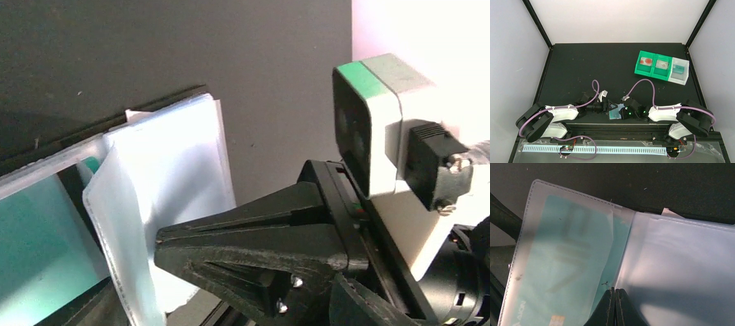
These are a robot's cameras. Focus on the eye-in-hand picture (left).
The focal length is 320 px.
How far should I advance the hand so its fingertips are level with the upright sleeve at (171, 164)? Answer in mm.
71 mm.
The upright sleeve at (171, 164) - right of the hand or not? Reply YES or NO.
NO.
